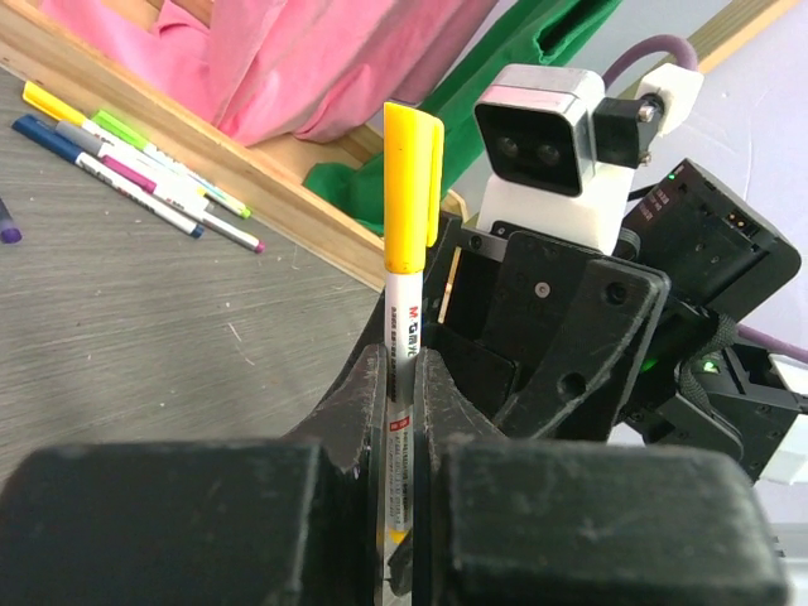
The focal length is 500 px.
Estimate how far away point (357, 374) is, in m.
0.120
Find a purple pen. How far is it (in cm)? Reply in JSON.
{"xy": [9, 234], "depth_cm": 29.6}
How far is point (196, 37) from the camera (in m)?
0.503
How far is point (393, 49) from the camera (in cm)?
55.3
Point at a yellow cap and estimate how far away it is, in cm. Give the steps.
Location: (413, 133)
Endpoints: (414, 109), (414, 272)
Apparent span = 272 - 109 = 163 px
True span ≈ 3.9 cm
Depth = focal length × true span / apparent span = 500 × 3.9 / 163 = 12.0 cm
